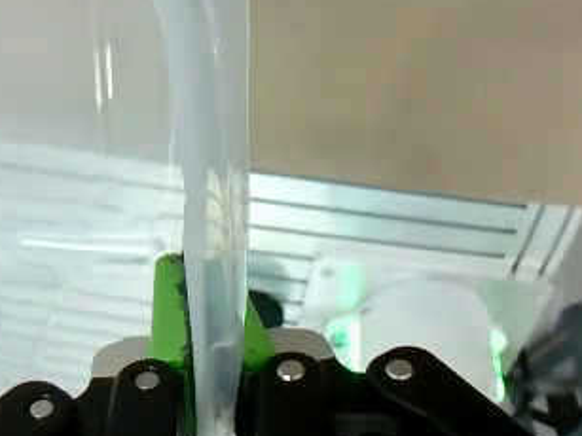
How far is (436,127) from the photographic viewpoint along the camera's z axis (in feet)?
1.23

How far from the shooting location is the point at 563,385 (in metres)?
1.73

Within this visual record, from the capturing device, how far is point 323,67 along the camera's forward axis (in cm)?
35.2

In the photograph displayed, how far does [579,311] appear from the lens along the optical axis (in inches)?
68.67

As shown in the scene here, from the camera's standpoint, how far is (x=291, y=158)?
1.277ft

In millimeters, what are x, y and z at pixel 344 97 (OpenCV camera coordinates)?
(29, -63, 364)

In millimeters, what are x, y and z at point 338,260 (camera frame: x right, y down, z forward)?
(44, 40, 638)

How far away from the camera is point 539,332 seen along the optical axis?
5.901 ft

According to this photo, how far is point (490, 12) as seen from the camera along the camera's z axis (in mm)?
331

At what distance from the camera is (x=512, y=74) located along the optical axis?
35.4 cm

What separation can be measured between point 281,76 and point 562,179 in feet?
0.60

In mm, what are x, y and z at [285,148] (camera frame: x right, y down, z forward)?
(-3, -38, 384)

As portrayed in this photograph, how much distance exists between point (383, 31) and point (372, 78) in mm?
28

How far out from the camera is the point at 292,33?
1.112 feet

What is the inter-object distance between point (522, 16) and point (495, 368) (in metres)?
0.39
